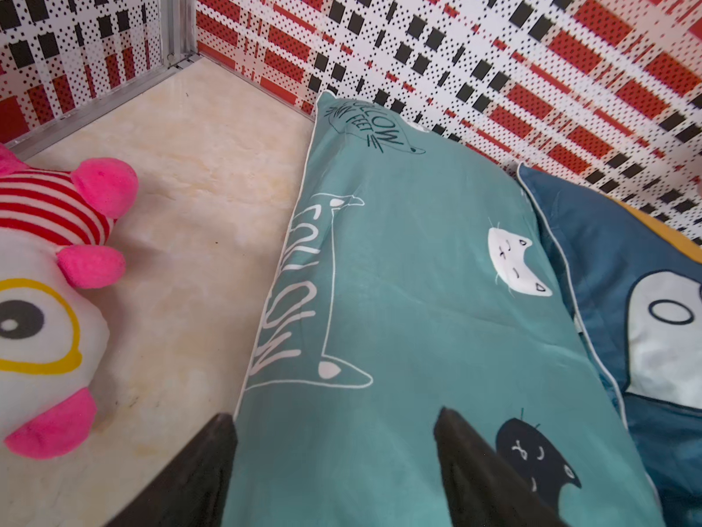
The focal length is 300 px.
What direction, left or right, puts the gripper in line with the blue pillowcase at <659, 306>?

Right.

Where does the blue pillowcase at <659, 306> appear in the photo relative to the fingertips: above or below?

Above.

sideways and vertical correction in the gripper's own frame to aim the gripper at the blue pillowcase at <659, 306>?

34.2cm right and 9.0cm down.

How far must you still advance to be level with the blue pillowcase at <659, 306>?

Roughly 19.0cm.

